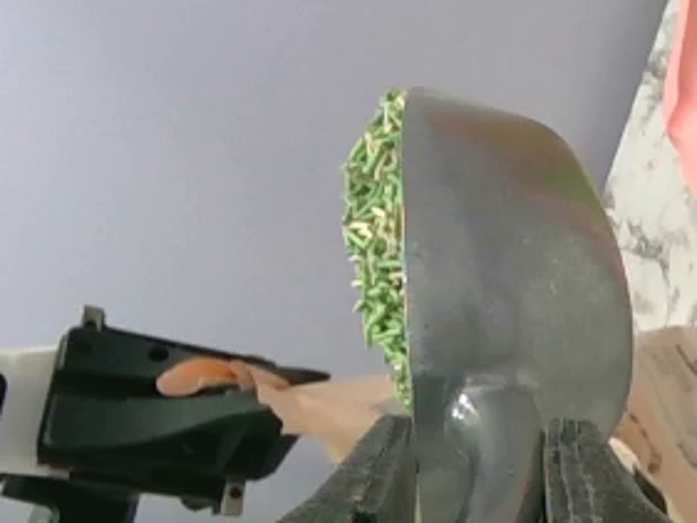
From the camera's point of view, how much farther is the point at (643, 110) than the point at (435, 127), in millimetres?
Approx. 611 millimetres.
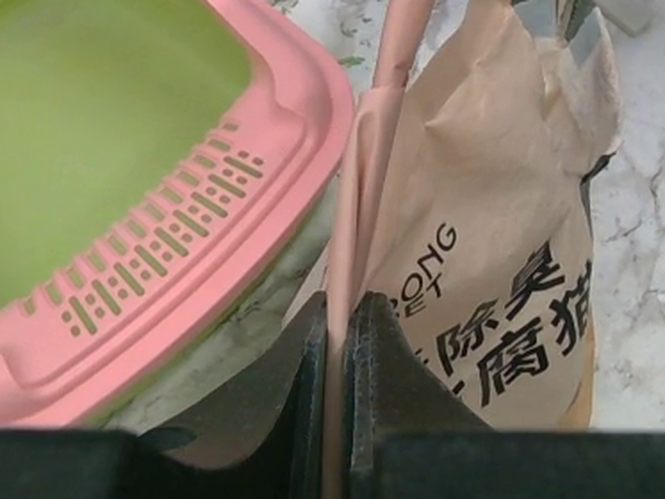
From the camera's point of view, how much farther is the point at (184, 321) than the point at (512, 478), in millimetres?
Approx. 297 millimetres.
